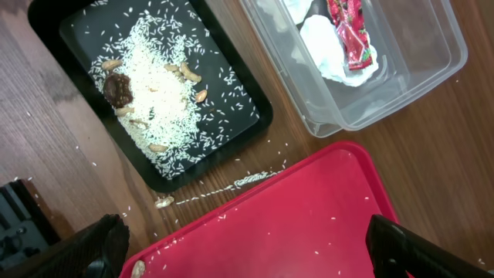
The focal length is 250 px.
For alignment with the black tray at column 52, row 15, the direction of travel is left.
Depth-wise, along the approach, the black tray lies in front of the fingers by 26.9 cm.
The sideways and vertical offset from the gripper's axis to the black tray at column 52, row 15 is 24.0 cm left and 7.5 cm up.
